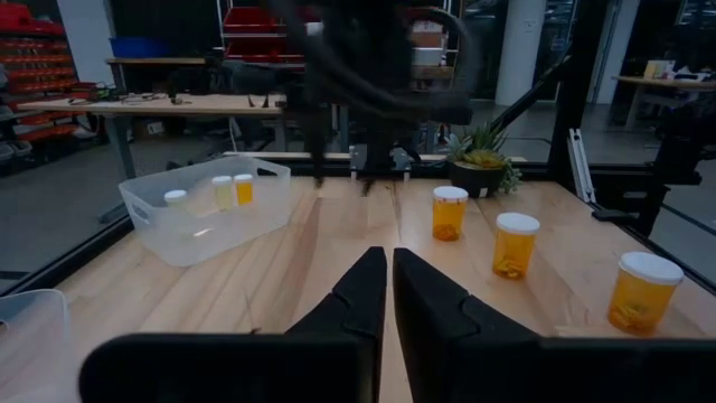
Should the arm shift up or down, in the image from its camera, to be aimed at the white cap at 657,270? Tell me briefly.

Move the hand down.

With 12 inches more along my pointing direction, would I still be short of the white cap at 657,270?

Nope

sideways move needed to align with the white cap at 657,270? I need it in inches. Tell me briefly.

Best guess: 10.0 inches to the right.

